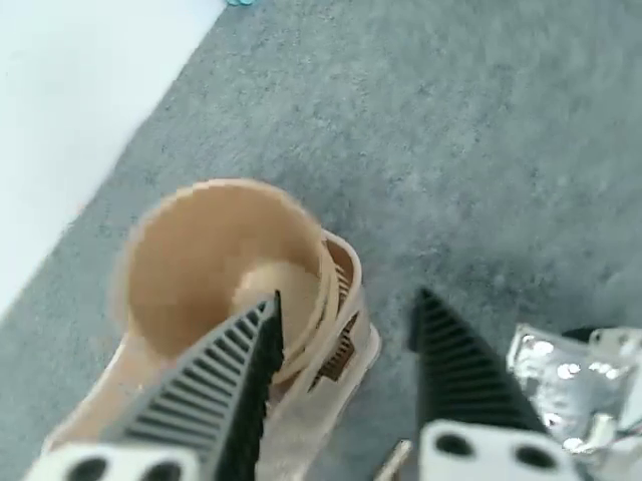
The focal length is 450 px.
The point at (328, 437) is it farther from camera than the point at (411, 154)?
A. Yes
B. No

B. No

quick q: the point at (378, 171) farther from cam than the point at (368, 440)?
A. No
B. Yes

B. Yes

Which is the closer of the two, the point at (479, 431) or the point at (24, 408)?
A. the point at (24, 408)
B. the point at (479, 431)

B. the point at (479, 431)

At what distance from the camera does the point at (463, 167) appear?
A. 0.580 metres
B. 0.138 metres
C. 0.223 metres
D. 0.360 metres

D. 0.360 metres

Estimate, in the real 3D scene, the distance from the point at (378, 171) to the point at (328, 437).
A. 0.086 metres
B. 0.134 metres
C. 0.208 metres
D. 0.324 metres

C. 0.208 metres

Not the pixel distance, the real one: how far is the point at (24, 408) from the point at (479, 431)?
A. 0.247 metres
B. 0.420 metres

B. 0.420 metres

